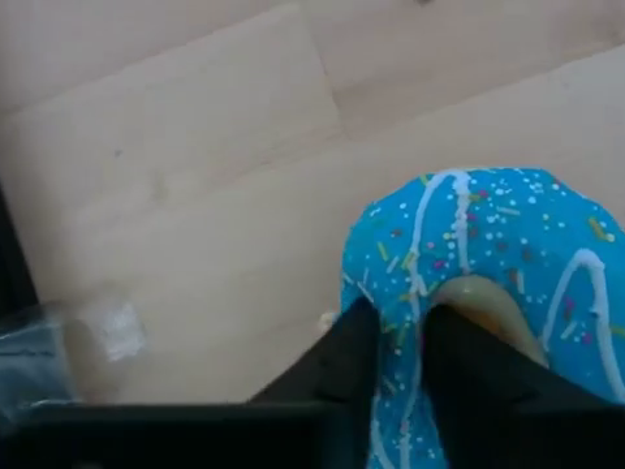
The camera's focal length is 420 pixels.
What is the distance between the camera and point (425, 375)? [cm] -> approx. 9.1 cm
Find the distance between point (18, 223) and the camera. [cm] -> approx. 14.9 cm
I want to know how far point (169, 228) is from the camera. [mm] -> approx. 141 mm
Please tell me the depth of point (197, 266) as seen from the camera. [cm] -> approx. 14.0 cm
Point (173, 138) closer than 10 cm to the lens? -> no
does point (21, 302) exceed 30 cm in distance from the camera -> no
